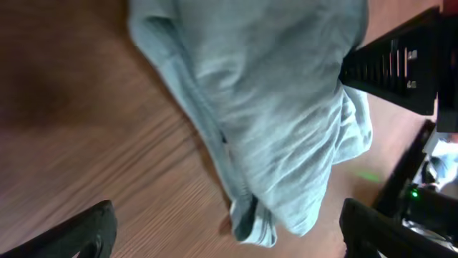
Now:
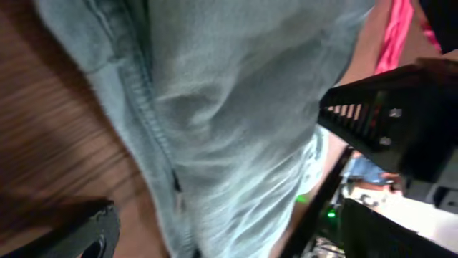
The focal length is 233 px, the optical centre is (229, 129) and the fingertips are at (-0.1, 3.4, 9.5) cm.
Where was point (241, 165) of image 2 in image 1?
[262, 114]
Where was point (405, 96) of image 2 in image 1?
[414, 38]
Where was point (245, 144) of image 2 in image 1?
[262, 98]
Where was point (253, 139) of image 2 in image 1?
[269, 94]
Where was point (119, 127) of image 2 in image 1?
[178, 98]
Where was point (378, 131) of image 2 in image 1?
[403, 78]
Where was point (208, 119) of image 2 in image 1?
[232, 84]
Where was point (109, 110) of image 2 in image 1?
[171, 88]
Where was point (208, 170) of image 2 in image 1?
[239, 121]
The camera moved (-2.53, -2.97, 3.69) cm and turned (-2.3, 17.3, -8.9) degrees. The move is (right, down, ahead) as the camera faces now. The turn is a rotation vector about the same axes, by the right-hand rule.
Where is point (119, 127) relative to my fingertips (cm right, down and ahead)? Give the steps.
Same point in image 1: (178, 98)
Lens distortion: small
With the camera's turn undone = (178, 98) rotated by (2.3, -17.3, 8.9) degrees = (103, 70)
Disparity in y = 70 − 127 = -57 px
Pixels from centre = 70 − 129 = -59 px
Depth = (focal length × move down − pixels from centre × move ahead) ÷ disparity = (233 × (-2.97) − (-59) × 3.69) ÷ (-57) = (-692.01 − (-217.71)) ÷ (-57) = -474.3 ÷ (-57) = 8.3 cm
Right of the camera = (x − centre x) × depth ÷ focal length = (119 − 229) × 8.3 ÷ 233 = -3.9 cm
Down from the camera = (y − centre y) × depth ÷ focal length = (127 − 129) × 8.3 ÷ 233 = -0.1 cm
From the fingertips = (right, down, depth) − fingertips = (-3.9, -0.1, 8.3) − (-0.1, 3.4, 9.5) = (-3.8, -3.5, -1.2) cm
Between the fingers? no
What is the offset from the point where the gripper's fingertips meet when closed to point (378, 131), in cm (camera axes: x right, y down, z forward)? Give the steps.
Same point in image 1: (403, 78)
Lens distortion: small
With the camera's turn undone = (403, 78) rotated by (2.3, -17.3, 8.9) degrees = (317, 95)
Disparity in x = 317 − 378 = -61 px
Pixels from centre = 317 − 229 = 88 px
Depth = (focal length × move right − pixels from centre × move ahead) ÷ disparity = (233 × (-2.53) − 88 × 3.69) ÷ (-61) = (-589.49 − 324.72) ÷ (-61) = -914.21 ÷ (-61) = 15.0 cm
Right of the camera = (x − centre x) × depth ÷ focal length = (378 − 229) × 15.0 ÷ 233 = 9.6 cm
Down from the camera = (y − centre y) × depth ÷ focal length = (131 − 129) × 15.0 ÷ 233 = 0.1 cm
From the fingertips = (right, down, depth) − fingertips = (9.6, 0.1, 15.0) − (-0.1, 3.4, 9.5) = (9.7, -3.3, 5.5) cm
Between the fingers? no
